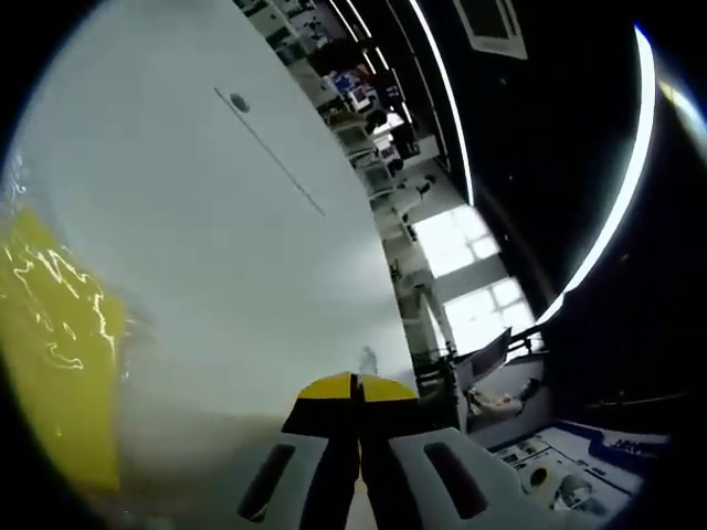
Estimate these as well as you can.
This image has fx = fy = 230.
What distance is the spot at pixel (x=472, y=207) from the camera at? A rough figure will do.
Its depth is about 5.23 meters.
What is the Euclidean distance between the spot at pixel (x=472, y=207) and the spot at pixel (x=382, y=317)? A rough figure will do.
They're about 5.70 meters apart.
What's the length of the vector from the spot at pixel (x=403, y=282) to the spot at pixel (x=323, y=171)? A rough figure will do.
I get 4.27 meters.
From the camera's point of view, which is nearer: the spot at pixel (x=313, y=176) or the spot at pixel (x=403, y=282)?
Looks like the spot at pixel (x=313, y=176).
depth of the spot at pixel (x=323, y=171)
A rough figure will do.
The spot at pixel (x=323, y=171) sits about 0.53 meters away.
